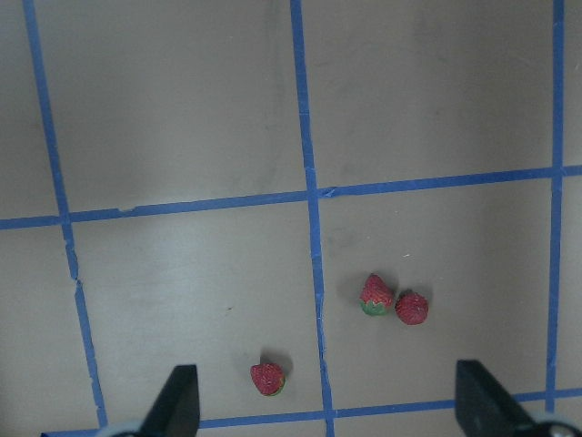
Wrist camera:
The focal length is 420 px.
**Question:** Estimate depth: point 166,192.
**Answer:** Around 41.0 centimetres.

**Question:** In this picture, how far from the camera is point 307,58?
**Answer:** I'd estimate 38.8 centimetres.

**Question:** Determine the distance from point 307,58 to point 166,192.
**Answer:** Roughly 18.4 centimetres.

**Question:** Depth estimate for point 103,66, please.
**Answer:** Looks like 39.0 centimetres.

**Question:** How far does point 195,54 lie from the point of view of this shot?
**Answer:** It's roughly 38.8 centimetres from the lens.

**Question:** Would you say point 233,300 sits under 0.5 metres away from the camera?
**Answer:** Yes

